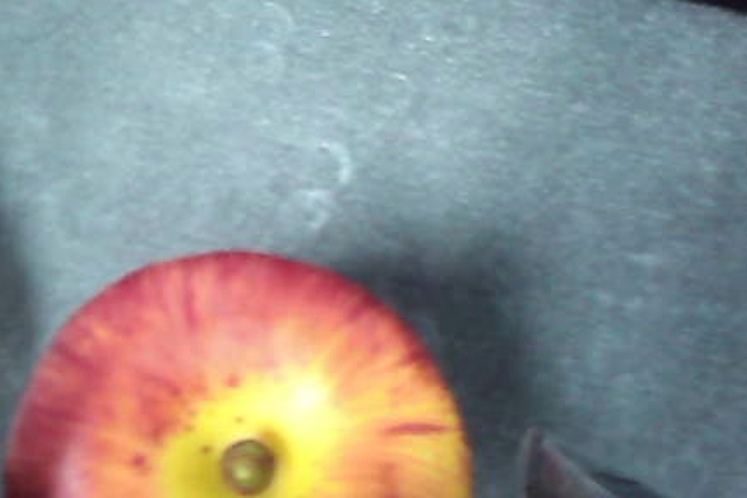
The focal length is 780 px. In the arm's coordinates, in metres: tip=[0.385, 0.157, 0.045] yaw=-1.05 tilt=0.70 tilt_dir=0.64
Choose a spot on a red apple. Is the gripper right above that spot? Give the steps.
Red apple: at (238, 479)
Spot straight below the gripper: (259, 452)
Gap right in the picture ≈ 0.000 m
Gap up in the picture ≈ -0.008 m
Picture right, in the arm's axes = (cos(yaw), sin(yaw)) = (cos(-1.05), sin(-1.05)) = (0.498, -0.867)
Picture up, in the arm's axes = (-sin(yaw), cos(yaw)) = (0.867, 0.498)
Move = gap right × picture right + gap up × picture up = 0.000 × (0.498, -0.867) + (-0.008) × (0.867, 0.498) = (-0.007, -0.004) m
Target = tip + move = (0.385, 0.157) + (-0.007, -0.004) = (0.378, 0.153) m
Distance to move = √((-0.007)² + (-0.004)²) = 0.008 m
Lined up (within 0.02 m)? 0.008 < 0.02, so yes
